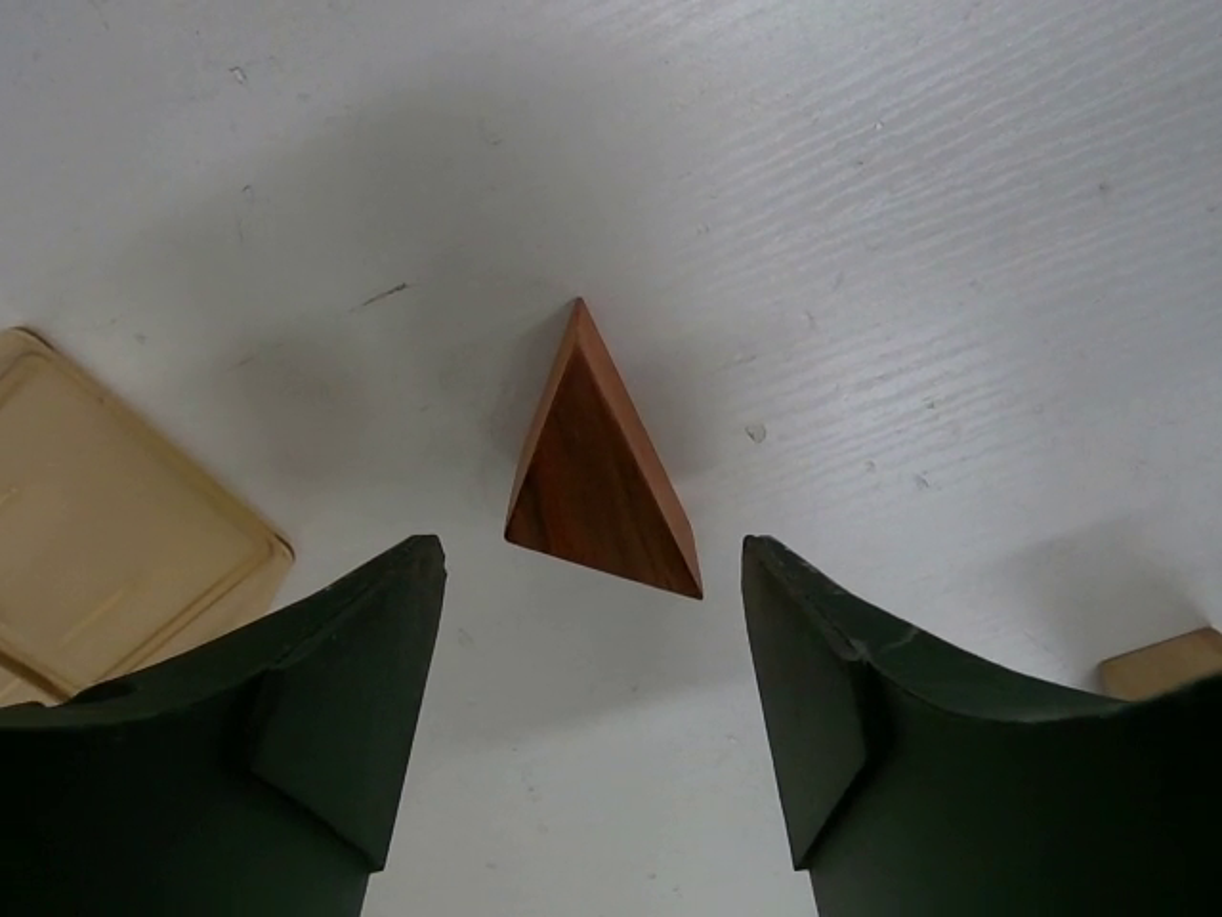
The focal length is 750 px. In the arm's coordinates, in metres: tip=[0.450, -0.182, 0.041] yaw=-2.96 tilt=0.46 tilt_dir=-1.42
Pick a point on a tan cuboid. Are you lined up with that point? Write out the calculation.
Tan cuboid: at (134, 562)
Going straight down, the gripper lands at: (587, 550)
Gap right in the image ≈ -0.110 m
Gap up in the image ≈ -0.016 m
Image right, in the arm's axes = (cos(yaw), sin(yaw)) = (cos(-2.96), sin(-2.96)) = (-0.984, -0.181)
Image up, in the arm's axes = (-sin(yaw), cos(yaw)) = (0.181, -0.984)
Move = gap right × image right + gap up × image up = -0.110 × (-0.984, -0.181) + (-0.016) × (0.181, -0.984) = (0.105, 0.036) m
Target = tip + move = (0.450, -0.182) + (0.105, 0.036) = (0.555, -0.146) m
Distance to move = √(0.105² + 0.036²) = 0.111 m
Lined up (within 0.02 m)? 0.111 ≥ 0.02, so no
